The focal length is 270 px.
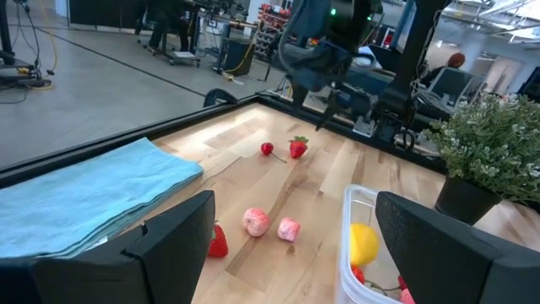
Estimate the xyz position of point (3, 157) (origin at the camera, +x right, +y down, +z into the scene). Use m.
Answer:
(-1.503, 0.012, 1.515)

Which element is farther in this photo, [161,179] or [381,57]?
[381,57]

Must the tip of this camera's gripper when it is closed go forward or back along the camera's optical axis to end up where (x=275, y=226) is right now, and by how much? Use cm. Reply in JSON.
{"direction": "forward", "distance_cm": 23.8}

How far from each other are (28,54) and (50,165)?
139.82 inches

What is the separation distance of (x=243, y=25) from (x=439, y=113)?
348.9cm

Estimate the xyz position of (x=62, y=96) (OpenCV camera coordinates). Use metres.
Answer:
(-1.802, -0.504, 2.324)

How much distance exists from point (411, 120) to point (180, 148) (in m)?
0.59

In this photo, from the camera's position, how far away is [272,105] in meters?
0.84

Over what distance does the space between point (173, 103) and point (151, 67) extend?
4.015 feet

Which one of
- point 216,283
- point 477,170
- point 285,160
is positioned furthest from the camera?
point 285,160

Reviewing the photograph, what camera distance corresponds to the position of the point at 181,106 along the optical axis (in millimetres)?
2804

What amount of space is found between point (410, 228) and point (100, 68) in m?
3.84

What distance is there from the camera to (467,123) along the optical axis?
1.472ft

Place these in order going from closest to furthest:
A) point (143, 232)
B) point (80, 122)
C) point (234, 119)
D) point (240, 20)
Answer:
point (143, 232) < point (234, 119) < point (80, 122) < point (240, 20)

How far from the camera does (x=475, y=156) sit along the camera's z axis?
42.6 cm

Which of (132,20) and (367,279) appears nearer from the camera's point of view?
(367,279)

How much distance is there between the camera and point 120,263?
5.3cm

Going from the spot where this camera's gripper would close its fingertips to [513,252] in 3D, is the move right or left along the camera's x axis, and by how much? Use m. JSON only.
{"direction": "right", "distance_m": 0.044}

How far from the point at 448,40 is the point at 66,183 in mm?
4700

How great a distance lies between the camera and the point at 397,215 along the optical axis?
9.1 cm

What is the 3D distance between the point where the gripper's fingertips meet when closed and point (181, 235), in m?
0.05

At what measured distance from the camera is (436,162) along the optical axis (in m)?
0.72

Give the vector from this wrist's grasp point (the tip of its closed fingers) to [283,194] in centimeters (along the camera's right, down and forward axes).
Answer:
(0.8, 4.1, 31.2)

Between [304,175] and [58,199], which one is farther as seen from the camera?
[304,175]

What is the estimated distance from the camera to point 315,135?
710 mm

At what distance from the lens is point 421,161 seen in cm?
72.9

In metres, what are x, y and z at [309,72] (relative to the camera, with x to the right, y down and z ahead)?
(0.051, -0.116, 0.382)
